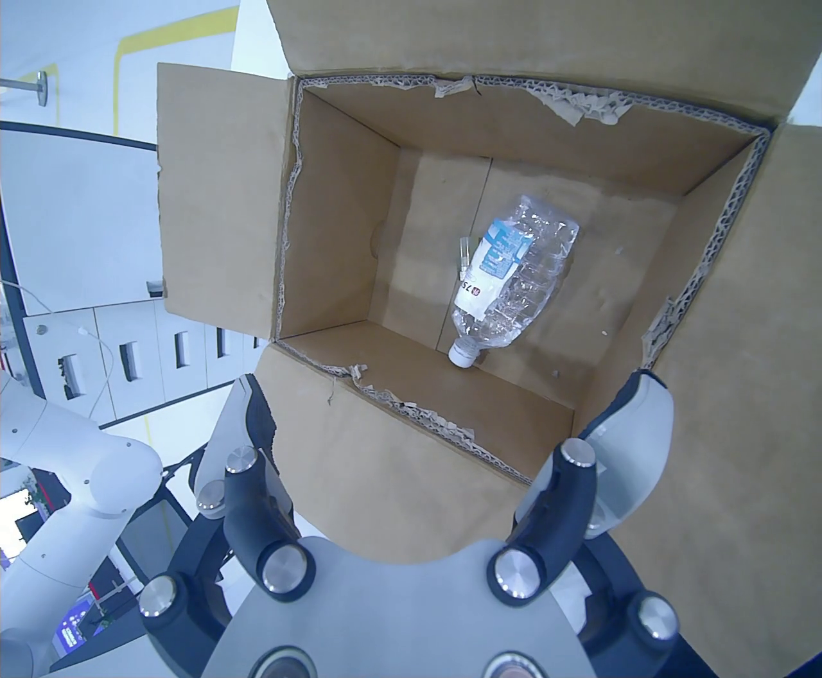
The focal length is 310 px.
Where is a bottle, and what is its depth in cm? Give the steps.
Pixel: (515, 271)
Edges: (467, 367), (548, 205)
Size in pixels = sqrt((548 - 467)^2 + (367 - 205)^2) = 181 px
True size ≈ 18.8 cm
Distance from the camera = focal length * true size / size in pixels = 310 * 18.8 / 181 = 32.2 cm
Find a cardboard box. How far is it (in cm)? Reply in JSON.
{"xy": [318, 203], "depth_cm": 29.9}
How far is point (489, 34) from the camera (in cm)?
14.4
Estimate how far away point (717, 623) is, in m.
0.123
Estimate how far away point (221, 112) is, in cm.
24.5
